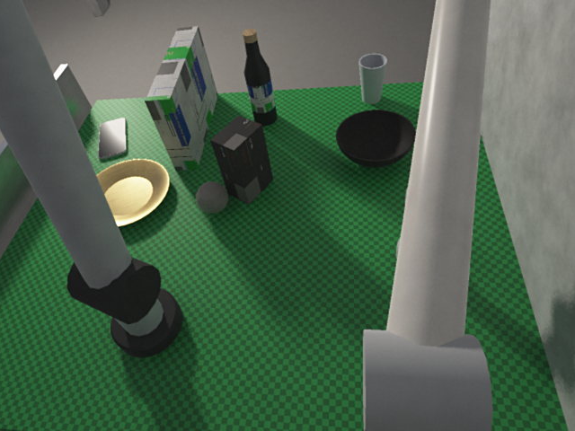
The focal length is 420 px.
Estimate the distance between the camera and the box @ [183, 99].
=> Around 91.5 centimetres
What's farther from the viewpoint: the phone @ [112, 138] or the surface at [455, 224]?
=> The phone @ [112, 138]
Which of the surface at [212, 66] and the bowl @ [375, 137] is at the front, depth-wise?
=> The bowl @ [375, 137]
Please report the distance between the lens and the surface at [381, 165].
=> Around 87.9 centimetres
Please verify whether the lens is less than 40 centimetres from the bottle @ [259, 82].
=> No
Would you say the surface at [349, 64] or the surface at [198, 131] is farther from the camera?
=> The surface at [349, 64]
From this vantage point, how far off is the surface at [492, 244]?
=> Around 77.2 centimetres
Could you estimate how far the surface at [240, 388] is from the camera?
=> Around 66.0 centimetres
